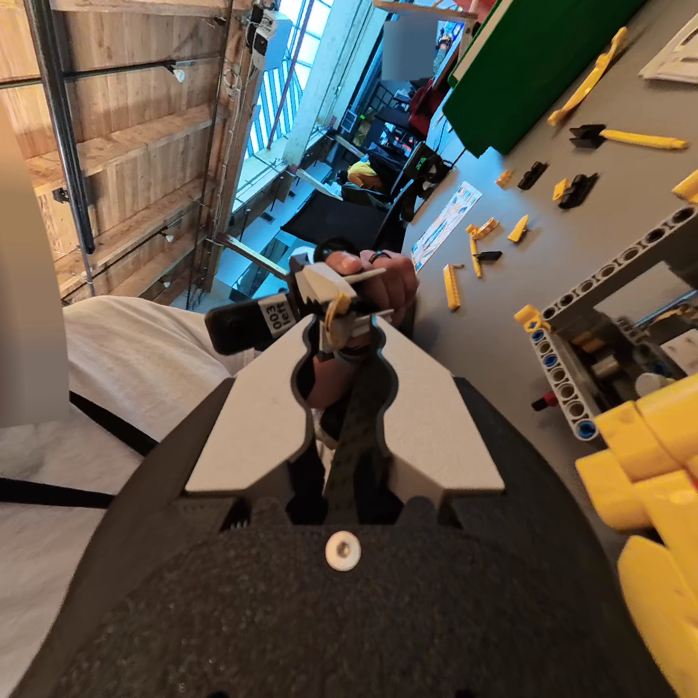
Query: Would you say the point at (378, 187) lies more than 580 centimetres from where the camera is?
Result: no
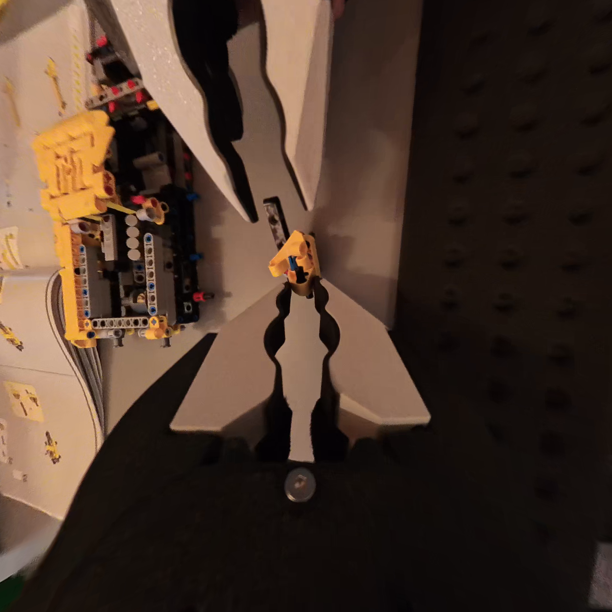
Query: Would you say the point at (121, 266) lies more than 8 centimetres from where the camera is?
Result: yes
